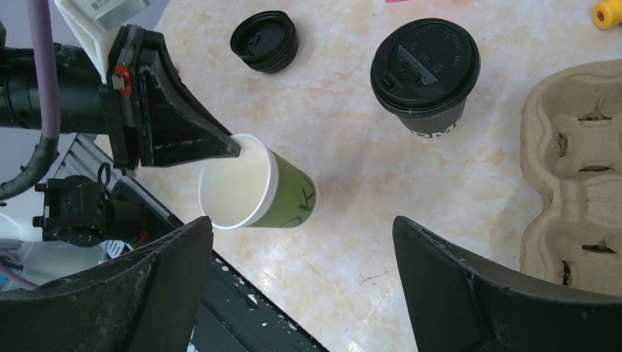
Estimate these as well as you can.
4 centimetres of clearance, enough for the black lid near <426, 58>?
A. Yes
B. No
B.

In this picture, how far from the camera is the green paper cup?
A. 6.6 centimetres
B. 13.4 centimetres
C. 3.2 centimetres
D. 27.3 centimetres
D.

